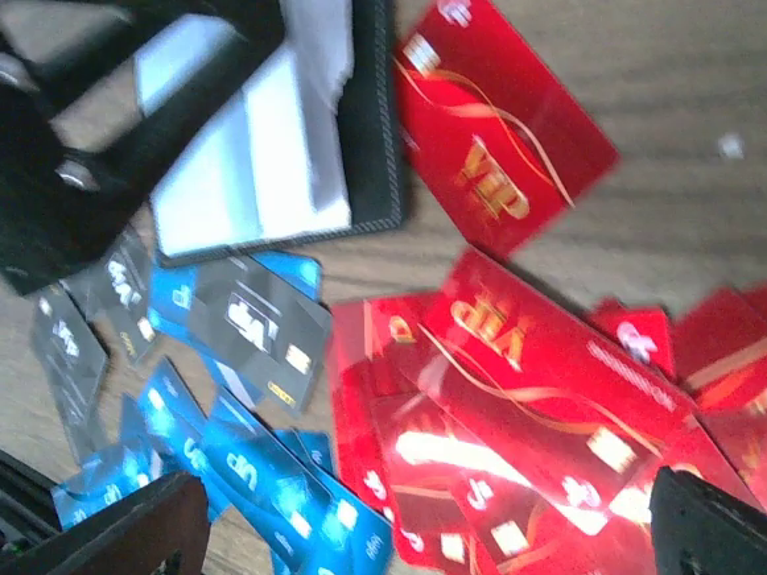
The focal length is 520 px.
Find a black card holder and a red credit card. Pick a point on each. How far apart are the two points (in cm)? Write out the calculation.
Black card holder: pixel (367, 115), depth: about 18.3 cm
Red credit card: pixel (503, 154), depth: about 16.7 cm
Gap in the image plane: about 5.0 cm
Depth gap = 18.3 - 16.7 = 1.6 cm
Total distance = sqrt(gap in the image plane^2 + depth gap^2) = sqrt(5.0^2 + 1.6^2) = 5.2 cm
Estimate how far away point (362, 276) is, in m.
0.204
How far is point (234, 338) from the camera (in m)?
0.246
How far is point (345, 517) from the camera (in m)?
0.222
